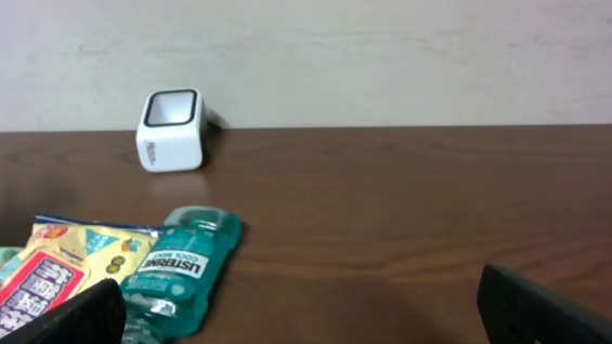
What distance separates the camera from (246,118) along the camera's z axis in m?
0.609

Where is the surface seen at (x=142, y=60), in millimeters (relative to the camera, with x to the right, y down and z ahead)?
(-270, -185, 569)

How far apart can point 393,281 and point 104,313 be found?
269mm

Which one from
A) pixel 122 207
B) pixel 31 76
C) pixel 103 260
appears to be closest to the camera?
pixel 103 260

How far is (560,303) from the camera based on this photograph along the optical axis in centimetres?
7.1

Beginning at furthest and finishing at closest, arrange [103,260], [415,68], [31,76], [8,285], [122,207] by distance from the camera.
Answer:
[31,76] > [415,68] > [122,207] > [103,260] > [8,285]

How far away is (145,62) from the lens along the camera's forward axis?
0.569m

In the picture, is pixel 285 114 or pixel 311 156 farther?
pixel 285 114

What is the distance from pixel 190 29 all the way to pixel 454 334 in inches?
20.81

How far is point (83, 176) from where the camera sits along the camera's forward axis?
1.607ft

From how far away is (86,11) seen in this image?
0.535 meters

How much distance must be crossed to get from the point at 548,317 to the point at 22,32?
756 millimetres

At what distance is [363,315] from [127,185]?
0.355 metres

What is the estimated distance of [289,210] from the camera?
1.338 feet

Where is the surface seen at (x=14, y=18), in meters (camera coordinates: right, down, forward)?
(-0.473, -0.249, 0.548)

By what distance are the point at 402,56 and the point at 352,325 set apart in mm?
412

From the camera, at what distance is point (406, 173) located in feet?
1.538

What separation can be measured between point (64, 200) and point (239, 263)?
0.274 m

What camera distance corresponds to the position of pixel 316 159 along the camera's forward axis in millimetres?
512

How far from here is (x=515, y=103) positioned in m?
0.566

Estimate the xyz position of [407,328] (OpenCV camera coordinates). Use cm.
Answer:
(7.9, 12.1, 27.3)

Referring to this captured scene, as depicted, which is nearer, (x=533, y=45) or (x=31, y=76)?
(x=533, y=45)

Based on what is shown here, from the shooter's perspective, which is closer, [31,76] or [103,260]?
[103,260]
